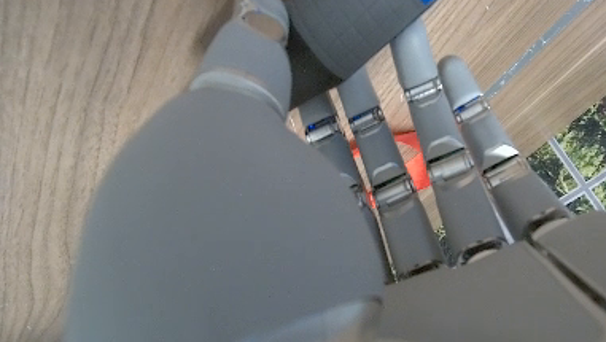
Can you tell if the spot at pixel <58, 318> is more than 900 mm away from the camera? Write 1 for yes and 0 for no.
0
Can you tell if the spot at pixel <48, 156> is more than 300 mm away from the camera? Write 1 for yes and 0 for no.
0
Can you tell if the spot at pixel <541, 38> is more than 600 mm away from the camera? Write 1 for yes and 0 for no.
0
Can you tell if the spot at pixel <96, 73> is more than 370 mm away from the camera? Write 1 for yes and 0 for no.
0
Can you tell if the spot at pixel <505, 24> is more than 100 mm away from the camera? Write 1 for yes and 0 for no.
1
